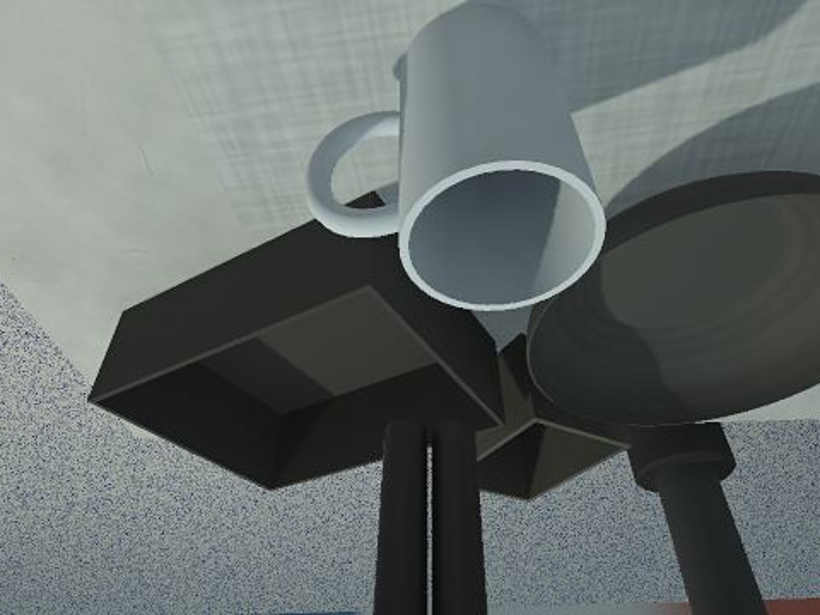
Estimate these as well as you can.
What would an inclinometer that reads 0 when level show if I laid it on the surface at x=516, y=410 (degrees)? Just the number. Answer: 90
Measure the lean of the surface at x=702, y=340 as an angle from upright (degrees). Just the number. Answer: 58
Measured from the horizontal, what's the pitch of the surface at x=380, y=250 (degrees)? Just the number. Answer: 90
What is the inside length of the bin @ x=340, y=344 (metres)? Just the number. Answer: 0.184
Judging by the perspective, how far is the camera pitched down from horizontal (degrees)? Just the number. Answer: 40
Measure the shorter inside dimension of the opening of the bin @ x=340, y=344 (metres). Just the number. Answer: 0.147
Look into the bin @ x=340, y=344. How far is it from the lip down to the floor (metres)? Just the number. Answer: 0.062
